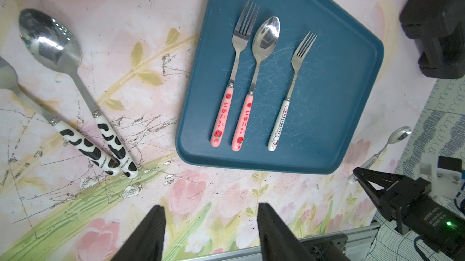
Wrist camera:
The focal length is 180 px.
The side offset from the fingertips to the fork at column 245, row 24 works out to 4.3 centimeters right.
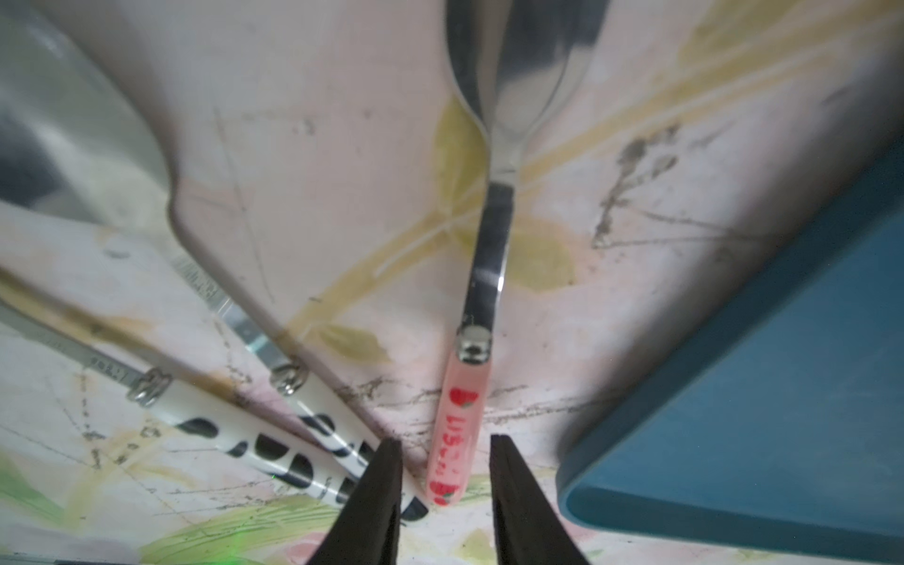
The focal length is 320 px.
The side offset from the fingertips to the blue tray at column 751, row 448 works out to 10.5 centimeters right.
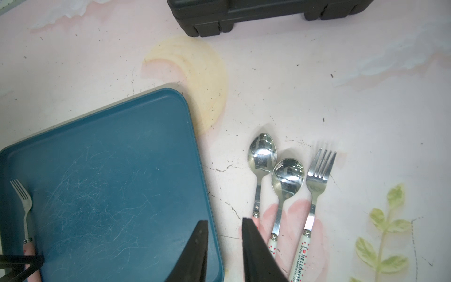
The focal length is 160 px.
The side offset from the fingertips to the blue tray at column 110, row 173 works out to 17.9 centimeters left.
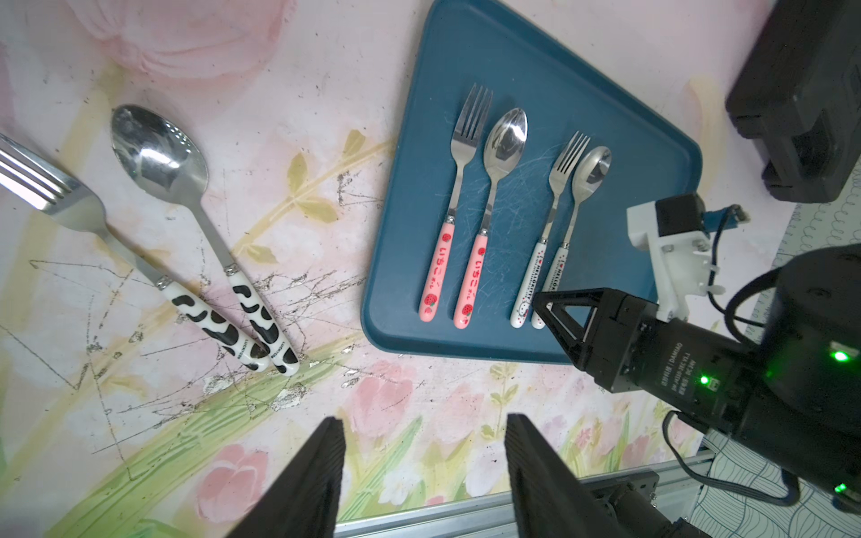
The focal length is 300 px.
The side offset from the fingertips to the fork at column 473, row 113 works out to 3.8 centimeters right.
